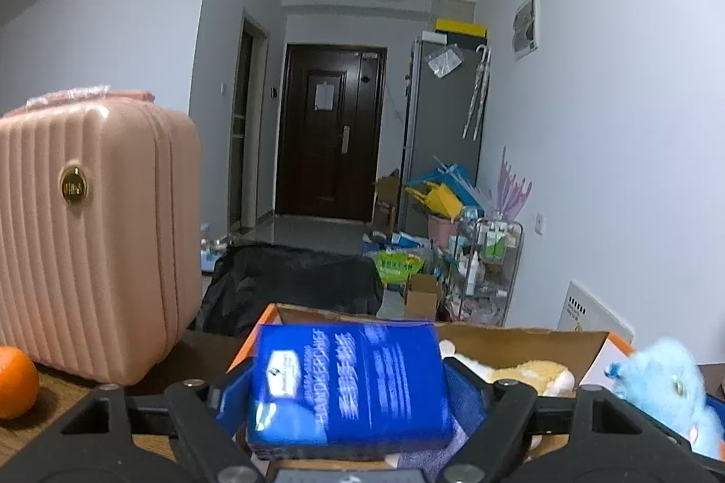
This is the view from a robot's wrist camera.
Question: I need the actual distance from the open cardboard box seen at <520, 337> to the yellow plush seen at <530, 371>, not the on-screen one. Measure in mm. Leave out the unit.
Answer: 54

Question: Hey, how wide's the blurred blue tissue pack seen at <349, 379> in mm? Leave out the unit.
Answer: 68

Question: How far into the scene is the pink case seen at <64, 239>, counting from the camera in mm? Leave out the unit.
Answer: 226

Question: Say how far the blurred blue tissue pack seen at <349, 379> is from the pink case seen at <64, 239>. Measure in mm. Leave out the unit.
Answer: 238

